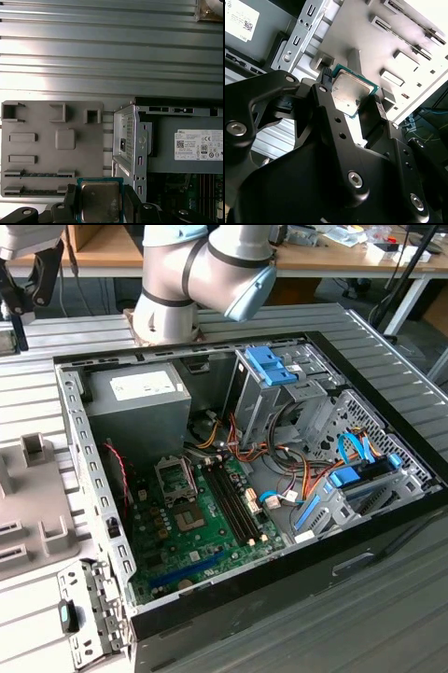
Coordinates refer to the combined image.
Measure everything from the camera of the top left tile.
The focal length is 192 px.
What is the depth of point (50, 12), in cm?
43.1
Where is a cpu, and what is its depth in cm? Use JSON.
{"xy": [99, 201], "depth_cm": 14.9}
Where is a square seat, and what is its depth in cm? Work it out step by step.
Location: (65, 139)
Opposite edges: (55, 139), (75, 139)
Span in the image = 75 - 55 = 20 px
Actual span ≈ 2.8 cm
Distance = focal length * actual span / span in the image = 192 * 2.8 / 20 = 26.9 cm
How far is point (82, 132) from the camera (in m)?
0.414
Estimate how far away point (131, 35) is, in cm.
43.3
